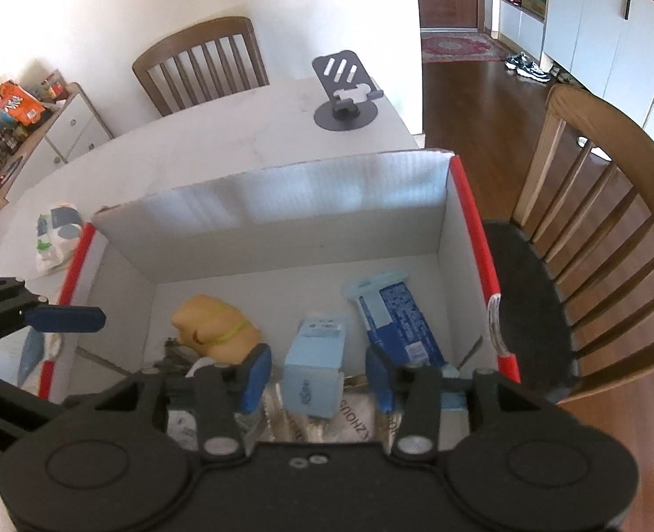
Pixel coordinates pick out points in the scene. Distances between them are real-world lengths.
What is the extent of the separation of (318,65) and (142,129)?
0.37 m

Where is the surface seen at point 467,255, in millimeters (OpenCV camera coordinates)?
(76, -6, 167)

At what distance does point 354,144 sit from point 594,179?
1490 mm

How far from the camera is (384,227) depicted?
0.777 ft

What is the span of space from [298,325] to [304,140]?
9.21 inches

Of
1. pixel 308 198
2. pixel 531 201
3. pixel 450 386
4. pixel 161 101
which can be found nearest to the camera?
pixel 450 386

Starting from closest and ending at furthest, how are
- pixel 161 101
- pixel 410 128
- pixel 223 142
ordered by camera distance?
pixel 223 142, pixel 161 101, pixel 410 128

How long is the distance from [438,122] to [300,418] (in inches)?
65.44

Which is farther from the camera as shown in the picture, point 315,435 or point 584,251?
point 584,251

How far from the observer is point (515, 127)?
1422mm

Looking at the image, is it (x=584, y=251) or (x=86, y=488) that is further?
(x=584, y=251)

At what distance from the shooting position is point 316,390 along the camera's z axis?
163 millimetres

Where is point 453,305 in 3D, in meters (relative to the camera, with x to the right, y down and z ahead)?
(0.087, 0.027, 0.213)

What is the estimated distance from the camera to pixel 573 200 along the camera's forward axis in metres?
1.08

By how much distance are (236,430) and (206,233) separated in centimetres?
20.4

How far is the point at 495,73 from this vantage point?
67.65 inches

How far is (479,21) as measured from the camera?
2.03m

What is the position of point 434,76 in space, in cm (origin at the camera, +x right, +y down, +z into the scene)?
(68.2, -118.9, 173.8)

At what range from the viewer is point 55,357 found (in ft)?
0.53

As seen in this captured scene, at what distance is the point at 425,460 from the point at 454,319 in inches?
6.95

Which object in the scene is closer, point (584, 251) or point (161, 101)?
point (584, 251)

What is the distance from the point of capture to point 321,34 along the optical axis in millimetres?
928

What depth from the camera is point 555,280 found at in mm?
538
